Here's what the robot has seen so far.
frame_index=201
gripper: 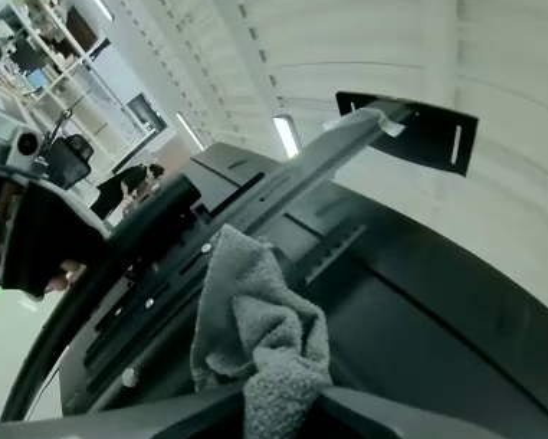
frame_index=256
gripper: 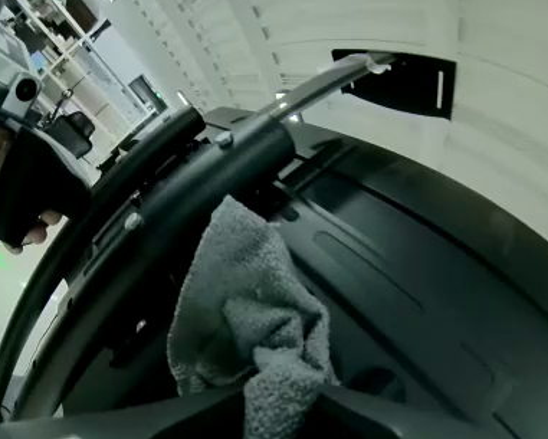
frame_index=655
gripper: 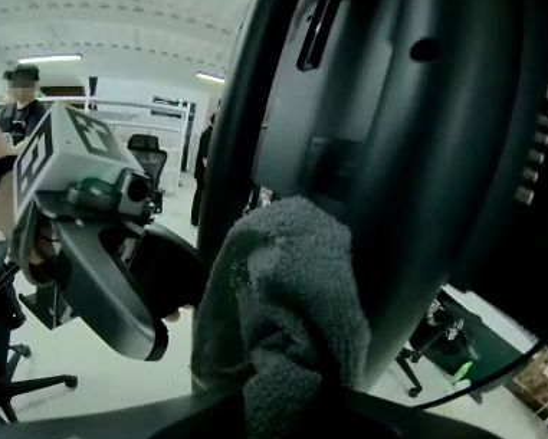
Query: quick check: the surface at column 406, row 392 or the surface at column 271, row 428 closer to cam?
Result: surface at column 271, row 428
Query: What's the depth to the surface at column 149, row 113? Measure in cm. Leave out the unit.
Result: 409.7
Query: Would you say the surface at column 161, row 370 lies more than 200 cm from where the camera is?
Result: No
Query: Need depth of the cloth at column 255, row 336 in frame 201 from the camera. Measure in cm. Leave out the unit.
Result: 9.9
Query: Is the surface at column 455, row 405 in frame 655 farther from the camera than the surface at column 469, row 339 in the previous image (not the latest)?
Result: Yes
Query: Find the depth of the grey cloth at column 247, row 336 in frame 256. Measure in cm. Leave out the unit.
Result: 9.8
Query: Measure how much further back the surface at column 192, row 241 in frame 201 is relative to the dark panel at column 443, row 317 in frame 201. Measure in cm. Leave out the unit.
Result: 7.7
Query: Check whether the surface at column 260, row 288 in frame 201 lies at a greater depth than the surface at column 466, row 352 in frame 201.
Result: No
